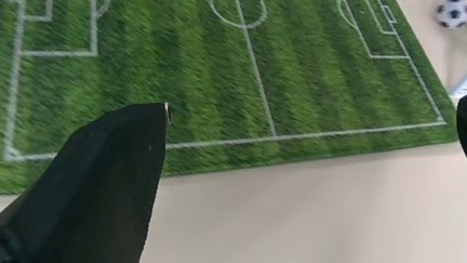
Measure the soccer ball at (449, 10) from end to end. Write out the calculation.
True span ~ 2.3 cm
Endpoints: (442, 3), (463, 24)
Apparent span = sqrt((463 - 442)**2 + (24 - 3)**2) = 30 px
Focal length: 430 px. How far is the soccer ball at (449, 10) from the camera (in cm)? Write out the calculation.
Distance = focal length * true span / apparent span = 430 * 2.3 / 30 = 33.0 cm
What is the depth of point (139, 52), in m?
0.205
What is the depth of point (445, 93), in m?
0.266
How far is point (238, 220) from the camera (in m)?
0.173
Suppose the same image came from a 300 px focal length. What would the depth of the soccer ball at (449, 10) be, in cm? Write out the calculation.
Distance = focal length * true span / apparent span = 300 * 2.3 / 30 = 23.0 cm
